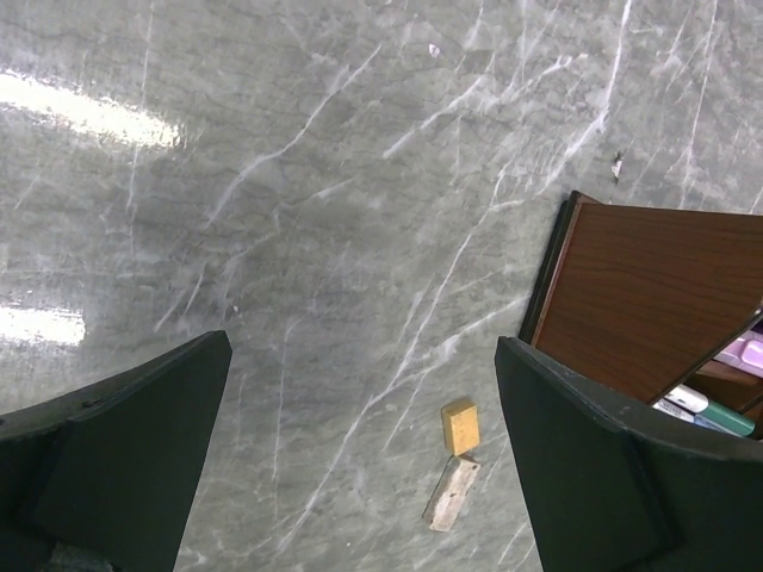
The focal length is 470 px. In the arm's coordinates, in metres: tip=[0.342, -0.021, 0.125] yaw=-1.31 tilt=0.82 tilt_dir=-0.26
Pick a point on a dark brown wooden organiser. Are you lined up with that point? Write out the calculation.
Dark brown wooden organiser: pixel (645, 291)
Where the gripper would land if lowered straight down: (269, 285)
Offset right in the image ≈ 0.193 m
Offset up in the image ≈ -0.004 m
Image right, in the arm's axes = (cos(yaw), sin(yaw)) = (cos(-1.31), sin(-1.31)) = (0.258, -0.966)
Image up, in the arm's axes = (-sin(yaw), cos(yaw)) = (0.966, 0.258)
Move = offset right × image right + offset up × image up = 0.193 × (0.258, -0.966) + (-0.004) × (0.966, 0.258) = (0.046, -0.187) m
New position = tip + move = (0.342, -0.021) + (0.046, -0.187) = (0.388, -0.208) m
Distance to move = √(0.046² + (-0.187)²) = 0.193 m
Lined up (within 0.02 m)? 0.193 ≥ 0.02, so no
